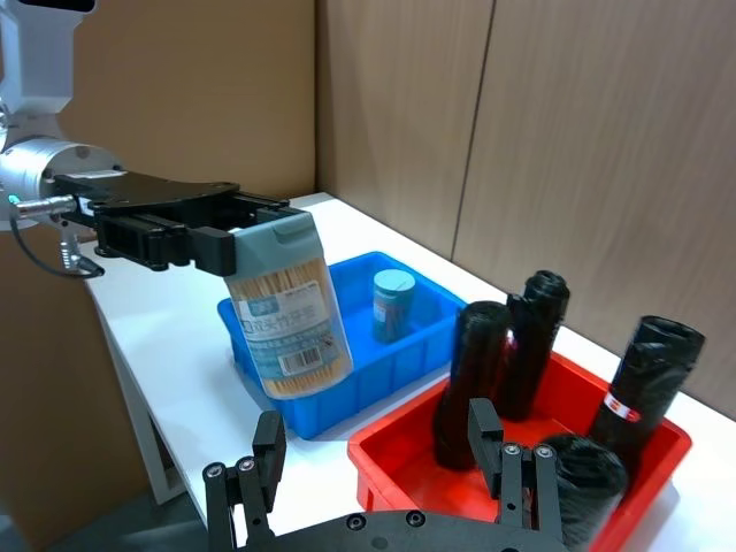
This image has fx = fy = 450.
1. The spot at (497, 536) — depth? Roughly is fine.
11 cm
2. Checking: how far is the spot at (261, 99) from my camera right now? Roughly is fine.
83 cm
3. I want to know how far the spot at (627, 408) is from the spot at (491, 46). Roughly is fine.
47 cm
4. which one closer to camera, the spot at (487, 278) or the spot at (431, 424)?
The spot at (431, 424)
